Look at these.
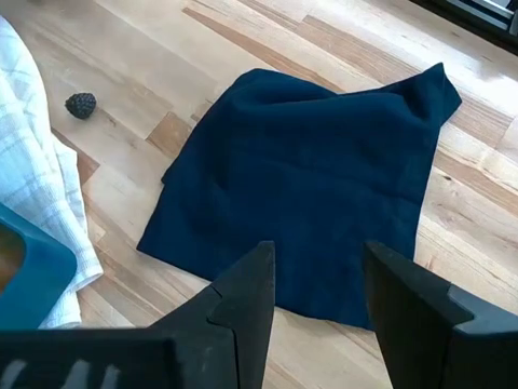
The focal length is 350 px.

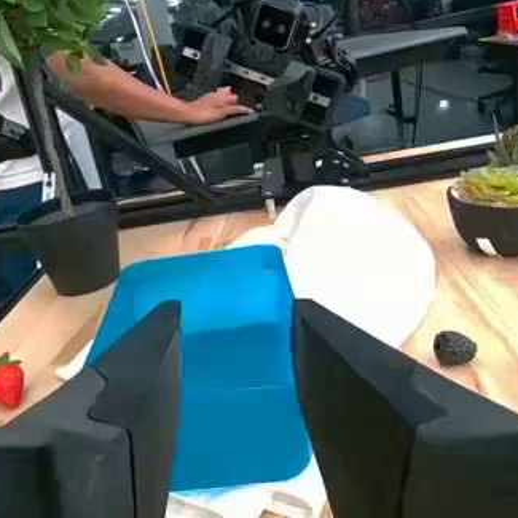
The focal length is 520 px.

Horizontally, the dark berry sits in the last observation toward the right.
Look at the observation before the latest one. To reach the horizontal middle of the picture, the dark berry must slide right.
